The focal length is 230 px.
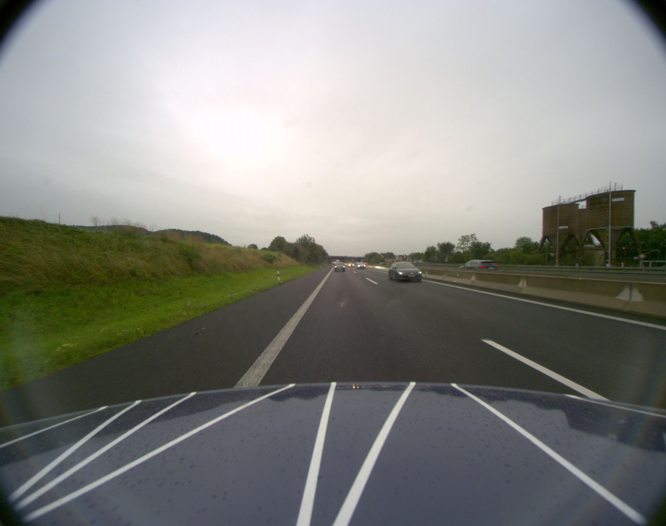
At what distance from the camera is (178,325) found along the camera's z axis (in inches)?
266

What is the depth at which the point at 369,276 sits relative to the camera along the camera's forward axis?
25.1 m

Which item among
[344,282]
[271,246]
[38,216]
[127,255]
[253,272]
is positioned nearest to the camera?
[38,216]

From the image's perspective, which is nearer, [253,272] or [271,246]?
[253,272]

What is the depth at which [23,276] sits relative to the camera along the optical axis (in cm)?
695

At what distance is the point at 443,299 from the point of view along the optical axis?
967cm

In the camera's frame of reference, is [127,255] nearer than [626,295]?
No

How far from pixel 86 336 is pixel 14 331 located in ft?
4.89

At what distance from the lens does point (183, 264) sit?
14516mm

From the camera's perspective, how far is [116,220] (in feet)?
42.7

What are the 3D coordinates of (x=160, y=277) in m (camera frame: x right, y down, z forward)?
(-8.56, 0.59, 11.55)

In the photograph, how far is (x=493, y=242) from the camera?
68520 mm

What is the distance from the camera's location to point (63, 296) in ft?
23.7

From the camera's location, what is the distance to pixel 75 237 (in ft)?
34.0

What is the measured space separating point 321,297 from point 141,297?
7420mm

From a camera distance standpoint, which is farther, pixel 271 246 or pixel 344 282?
pixel 271 246

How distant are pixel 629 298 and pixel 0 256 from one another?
17826 millimetres

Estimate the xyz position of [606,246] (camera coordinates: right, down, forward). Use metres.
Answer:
(52.68, -3.64, 45.30)

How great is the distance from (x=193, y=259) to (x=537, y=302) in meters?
18.0

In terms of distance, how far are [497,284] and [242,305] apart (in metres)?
11.8

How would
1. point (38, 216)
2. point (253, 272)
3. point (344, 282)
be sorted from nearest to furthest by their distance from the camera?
point (38, 216) < point (344, 282) < point (253, 272)

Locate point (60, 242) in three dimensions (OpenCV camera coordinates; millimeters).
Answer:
(-10945, -934, 9341)

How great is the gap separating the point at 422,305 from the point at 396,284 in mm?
7842
